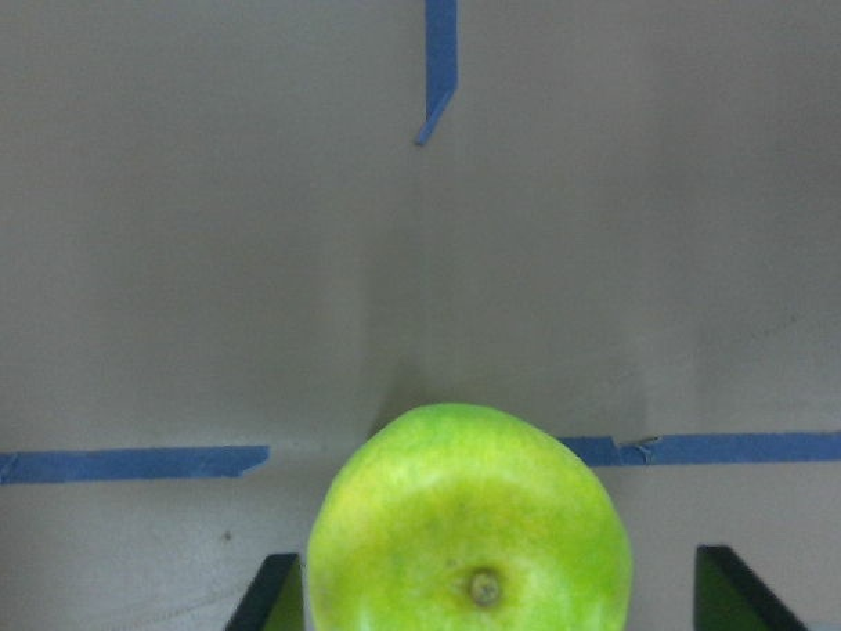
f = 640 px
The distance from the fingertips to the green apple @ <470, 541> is 9 millimetres.
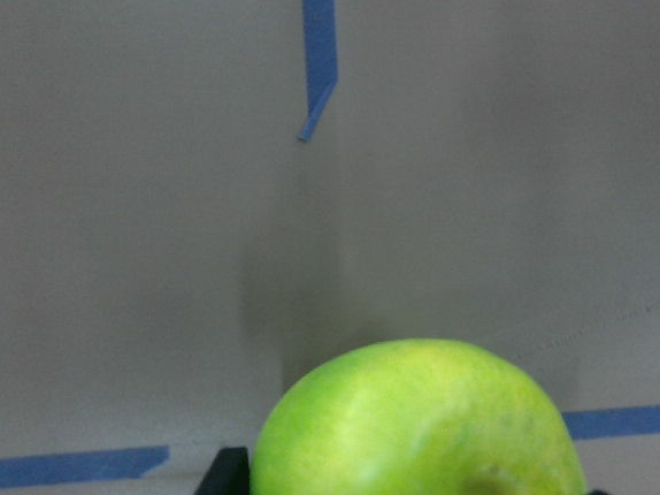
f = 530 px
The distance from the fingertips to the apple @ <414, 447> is 39 millimetres.
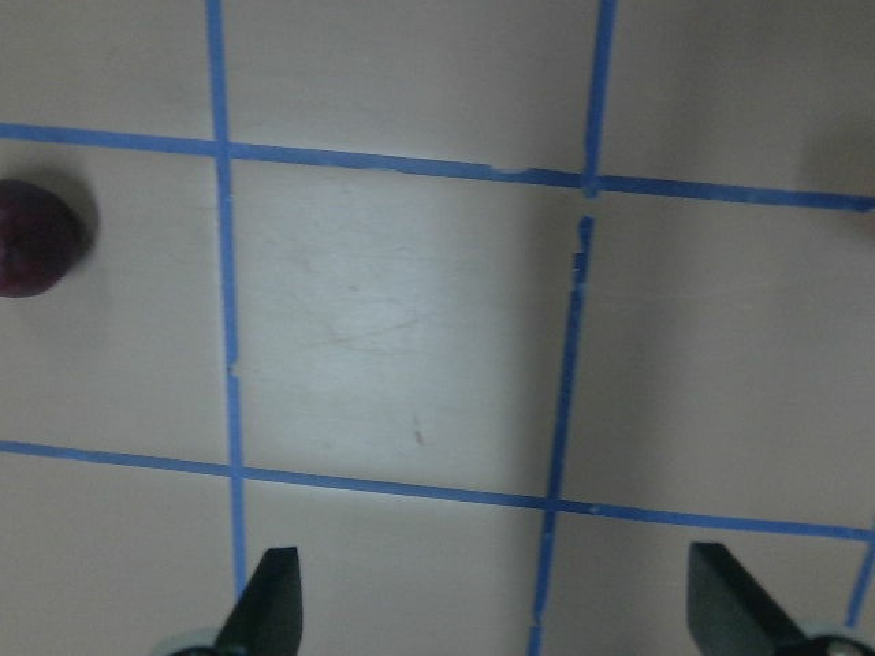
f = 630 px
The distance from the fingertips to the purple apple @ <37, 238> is 368 millimetres.
